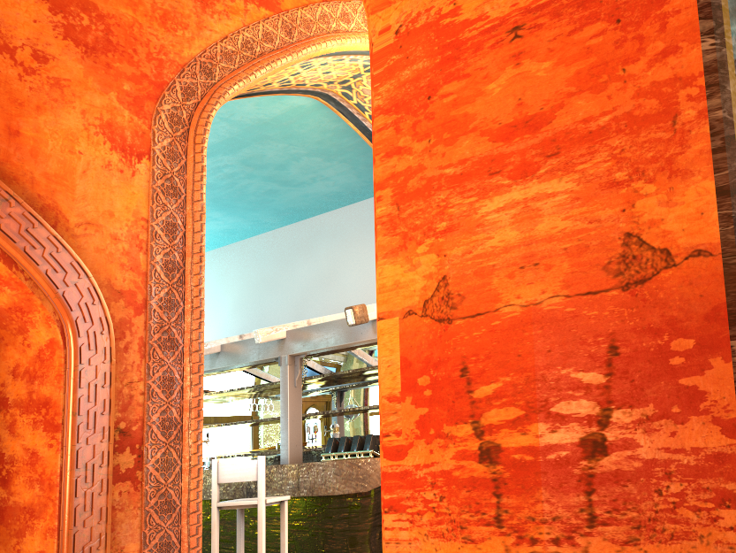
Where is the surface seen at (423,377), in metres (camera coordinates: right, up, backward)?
(0.16, -0.29, -2.13)

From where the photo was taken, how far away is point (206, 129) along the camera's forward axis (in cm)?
452

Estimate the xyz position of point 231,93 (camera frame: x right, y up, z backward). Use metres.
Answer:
(-0.78, 1.06, -4.72)

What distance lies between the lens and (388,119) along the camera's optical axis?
94.2 inches

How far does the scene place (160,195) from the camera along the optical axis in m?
4.32

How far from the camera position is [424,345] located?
2147mm

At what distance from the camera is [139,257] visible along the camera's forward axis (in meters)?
4.19

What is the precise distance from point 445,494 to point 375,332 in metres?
5.15

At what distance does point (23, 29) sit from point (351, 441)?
4.46m

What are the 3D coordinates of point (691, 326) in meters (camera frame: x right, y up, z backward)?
(0.72, -0.11, -1.59)

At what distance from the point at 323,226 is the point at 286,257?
0.78 m

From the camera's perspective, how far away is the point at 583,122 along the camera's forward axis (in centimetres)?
188

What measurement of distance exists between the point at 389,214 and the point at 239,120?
552 cm

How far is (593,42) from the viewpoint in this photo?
6.23 ft

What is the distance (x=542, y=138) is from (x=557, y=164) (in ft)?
0.29

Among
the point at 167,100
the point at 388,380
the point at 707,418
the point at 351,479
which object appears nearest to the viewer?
the point at 707,418

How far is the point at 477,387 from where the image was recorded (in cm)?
199

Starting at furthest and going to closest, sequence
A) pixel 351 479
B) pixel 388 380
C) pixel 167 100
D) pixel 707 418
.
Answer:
pixel 351 479 → pixel 167 100 → pixel 388 380 → pixel 707 418

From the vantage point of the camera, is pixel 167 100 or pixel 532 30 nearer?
pixel 532 30

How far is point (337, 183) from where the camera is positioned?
919cm

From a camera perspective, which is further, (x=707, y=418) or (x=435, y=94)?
(x=435, y=94)

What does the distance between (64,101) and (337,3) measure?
2.17 m
